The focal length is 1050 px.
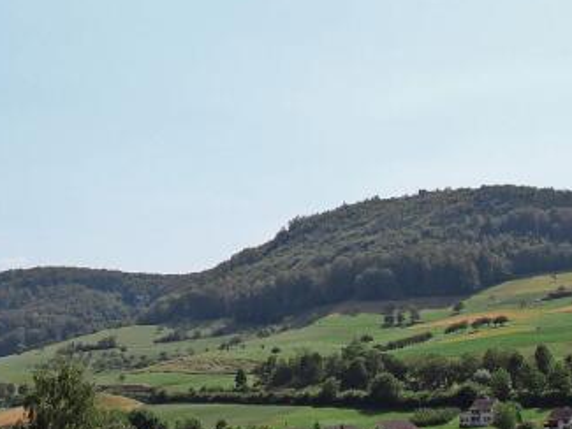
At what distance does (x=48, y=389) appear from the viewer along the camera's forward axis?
34.0 m

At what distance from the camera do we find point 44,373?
34782 mm

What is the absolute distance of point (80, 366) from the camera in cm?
3510

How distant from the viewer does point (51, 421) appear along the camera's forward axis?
3338 centimetres
